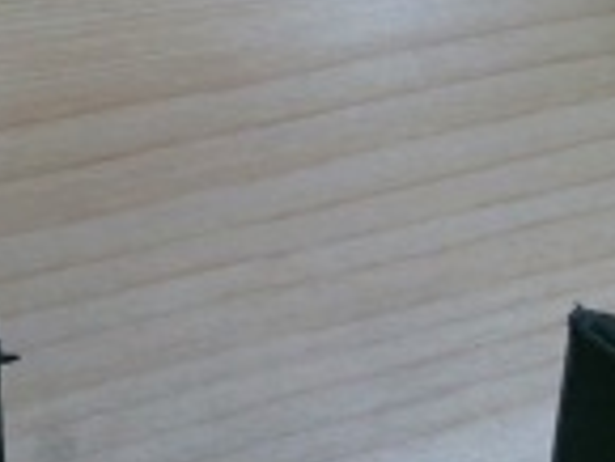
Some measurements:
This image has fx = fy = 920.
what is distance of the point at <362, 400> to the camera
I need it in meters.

roughly 0.145 meters

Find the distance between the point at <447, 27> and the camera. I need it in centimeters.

roughly 19.6 centimeters

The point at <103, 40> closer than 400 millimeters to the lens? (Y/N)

Y

